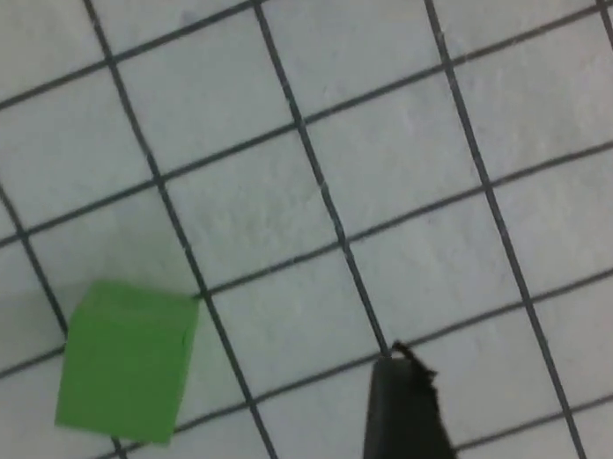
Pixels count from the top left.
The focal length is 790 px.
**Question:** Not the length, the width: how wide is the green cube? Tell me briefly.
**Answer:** About 3.6 cm.

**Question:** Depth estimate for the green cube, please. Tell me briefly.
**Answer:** About 23.0 cm.

